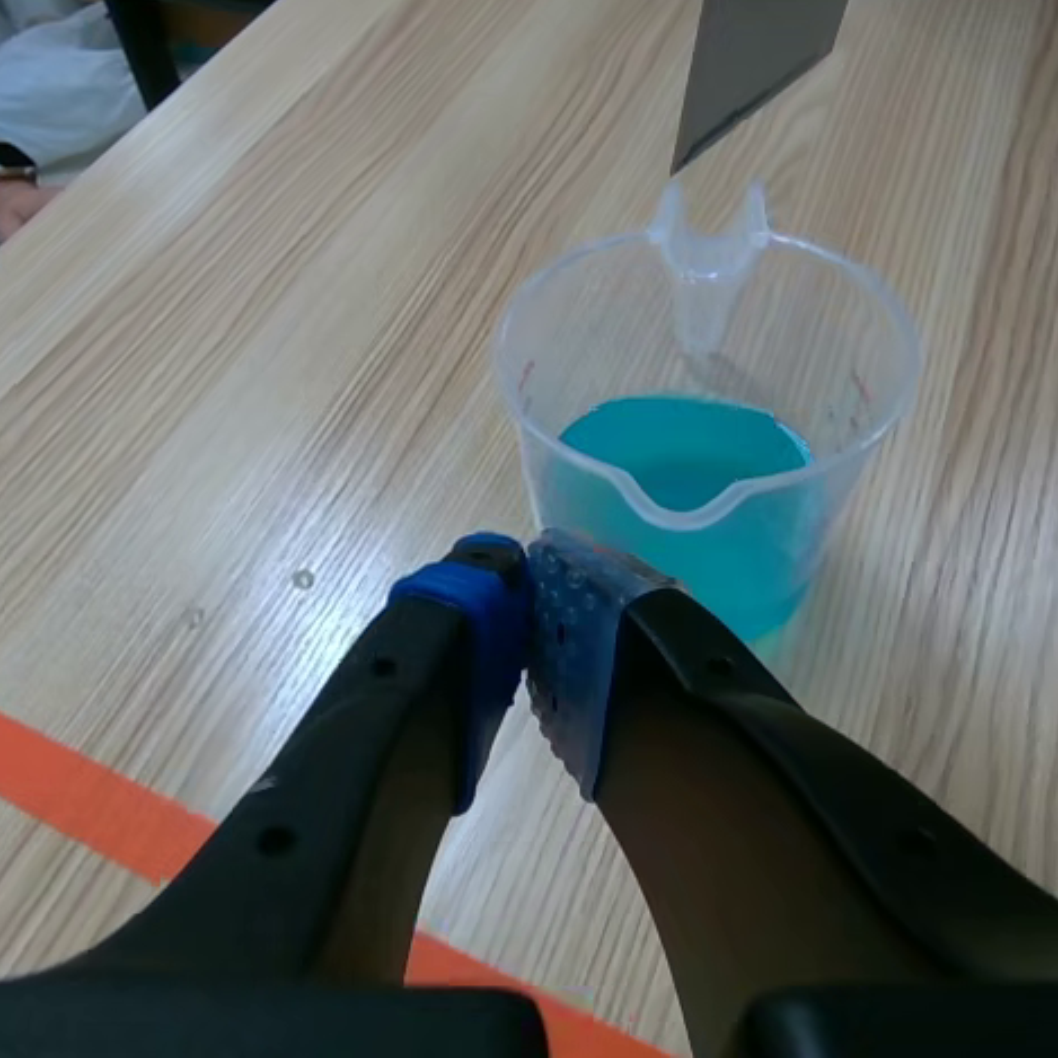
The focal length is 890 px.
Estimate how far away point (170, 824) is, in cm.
23.7
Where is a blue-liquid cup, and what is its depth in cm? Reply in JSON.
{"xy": [707, 386], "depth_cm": 25.9}
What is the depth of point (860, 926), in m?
0.061
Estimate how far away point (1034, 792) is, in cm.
21.8
